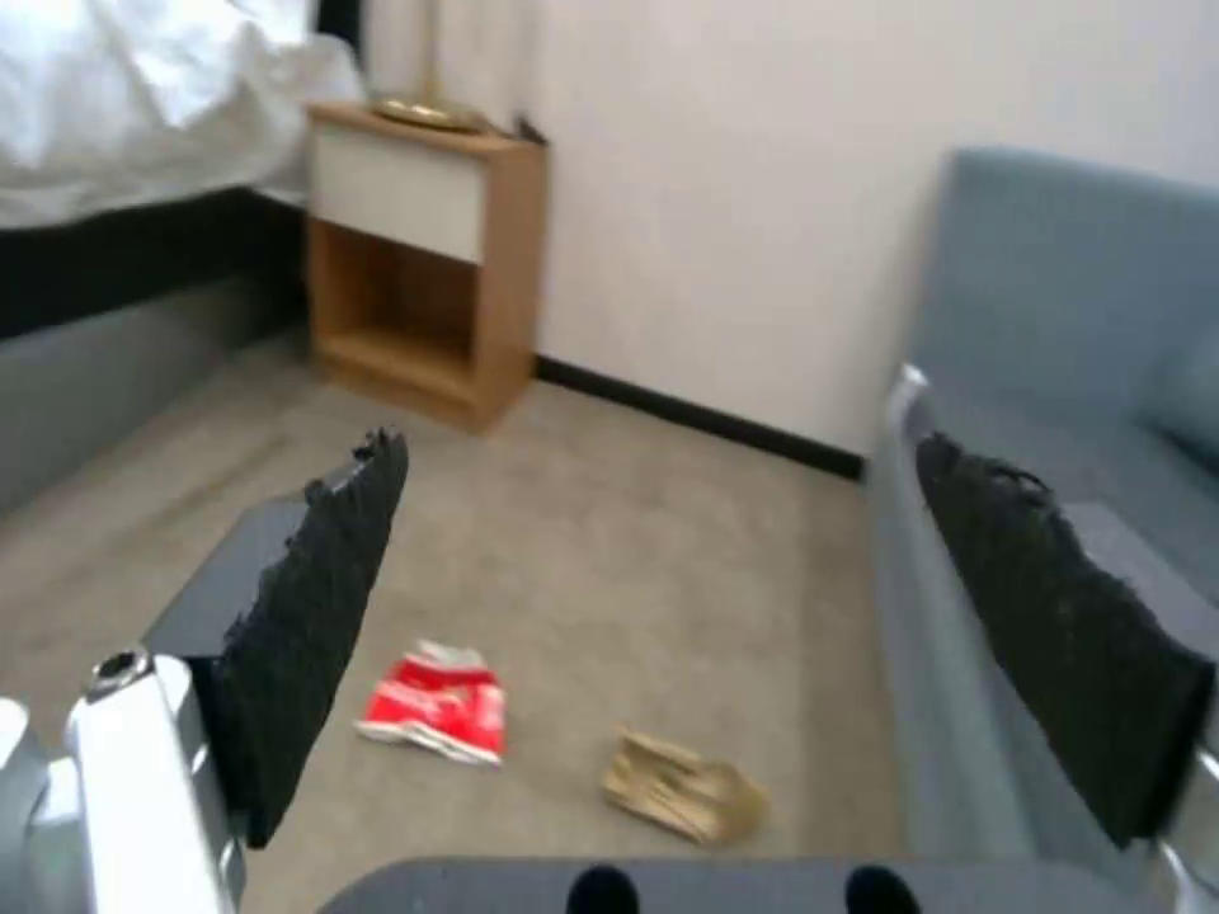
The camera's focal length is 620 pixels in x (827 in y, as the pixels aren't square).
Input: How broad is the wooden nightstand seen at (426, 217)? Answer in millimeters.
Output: 485 millimeters
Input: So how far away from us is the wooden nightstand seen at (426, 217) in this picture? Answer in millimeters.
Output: 1186 millimeters
